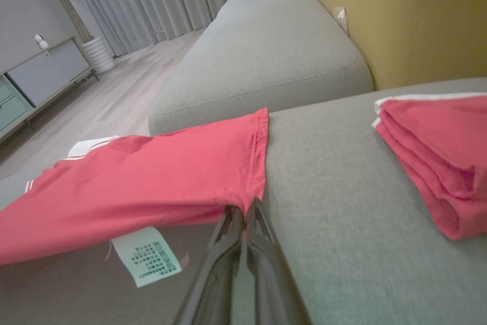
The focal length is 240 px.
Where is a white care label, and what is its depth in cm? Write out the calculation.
Location: (149, 260)
Opposite edges: (134, 232), (158, 280)
Apparent size = sqrt((158 - 134)^2 + (280 - 232)^2) = 54 px
True size: about 4.3 cm
Depth = focal length * true size / apparent size = 240 * 4.3 / 54 = 19.1 cm
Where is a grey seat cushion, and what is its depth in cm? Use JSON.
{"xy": [272, 58], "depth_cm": 56.7}
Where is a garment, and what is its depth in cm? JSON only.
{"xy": [95, 214], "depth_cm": 20.2}
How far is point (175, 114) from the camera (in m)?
0.583
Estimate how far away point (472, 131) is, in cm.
16.2
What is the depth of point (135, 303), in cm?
18.7
